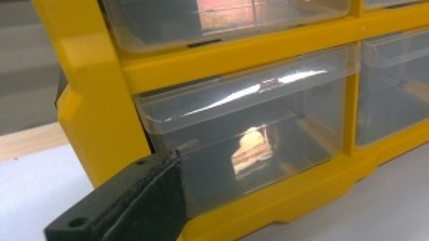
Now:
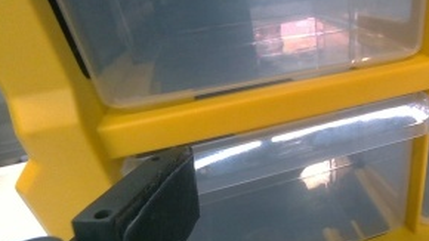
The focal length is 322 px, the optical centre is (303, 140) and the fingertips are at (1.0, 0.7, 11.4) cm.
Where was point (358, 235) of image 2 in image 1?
[309, 164]
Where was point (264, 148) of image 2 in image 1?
[243, 86]
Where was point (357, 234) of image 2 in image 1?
[307, 163]
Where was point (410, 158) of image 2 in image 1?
[345, 96]
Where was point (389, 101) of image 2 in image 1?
[330, 49]
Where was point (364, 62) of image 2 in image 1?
[309, 21]
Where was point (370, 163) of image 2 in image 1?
[310, 113]
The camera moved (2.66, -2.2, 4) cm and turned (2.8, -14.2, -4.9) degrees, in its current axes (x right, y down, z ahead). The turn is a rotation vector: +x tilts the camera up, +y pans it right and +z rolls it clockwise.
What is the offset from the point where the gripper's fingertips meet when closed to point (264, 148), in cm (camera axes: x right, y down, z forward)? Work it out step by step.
Match in image 1: (243, 86)
Lens distortion: small
With the camera's turn undone = (243, 86) rotated by (-2.8, 14.2, 4.9) degrees = (328, 101)
Disparity in x = 328 - 264 = 64 px
Pixels from centre = 328 - 303 = 25 px
Depth = (focal length × move right - pixels from centre × move ahead) / disparity = (322 × 2.66 - 25 × 4) / 64 = (856.52 - 100) / 64 = 756.52 / 64 = 11.8 cm
Right of the camera = (x - centre x) × depth / focal length = (264 - 303) × 11.8 / 322 = -1.4 cm
Down from the camera = (y - centre y) × depth / focal length = (148 - 140) × 11.8 / 322 = 0.3 cm
Offset = (right, down, depth) - fingertips = (-1.4, 0.3, 11.8) - (1.0, 0.7, 11.4) = (-2.4, -0.4, 0.4) cm
If I closed now, would that point be between the fingertips? maybe
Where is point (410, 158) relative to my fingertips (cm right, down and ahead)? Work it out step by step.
Match in image 1: (345, 96)
Lens distortion: small
With the camera's turn undone = (345, 96) rotated by (-2.8, 14.2, 4.9) degrees = (433, 117)
Disparity in y = 117 - 158 = -41 px
Pixels from centre = 117 - 140 = -23 px
Depth = (focal length × move down - pixels from centre × move ahead) / disparity = (322 × (-2.2) - (-23) × 4) / (-41) = (-708.4 - (-92)) / (-41) = -616.4 / (-41) = 15.0 cm
Right of the camera = (x - centre x) × depth / focal length = (410 - 303) × 15.0 / 322 = 5.0 cm
Down from the camera = (y - centre y) × depth / focal length = (158 - 140) × 15.0 / 322 = 0.8 cm
Offset = (right, down, depth) - fingertips = (5.0, 0.8, 15.0) - (1.0, 0.7, 11.4) = (4.0, 0.1, 3.6) cm
If I closed now, would that point be between the fingertips? no
